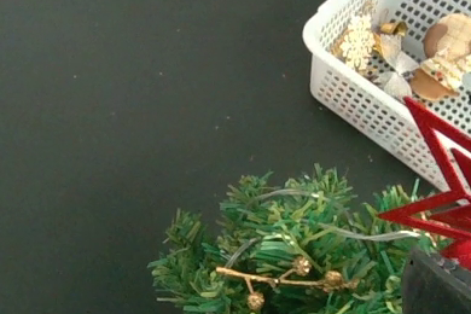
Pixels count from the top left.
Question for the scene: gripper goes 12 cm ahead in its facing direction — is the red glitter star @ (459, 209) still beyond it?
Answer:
no
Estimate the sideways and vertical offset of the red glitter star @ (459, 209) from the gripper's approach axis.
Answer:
The in-plane displacement from the gripper axis to the red glitter star @ (459, 209) amounts to 9.0 cm right and 2.4 cm down.
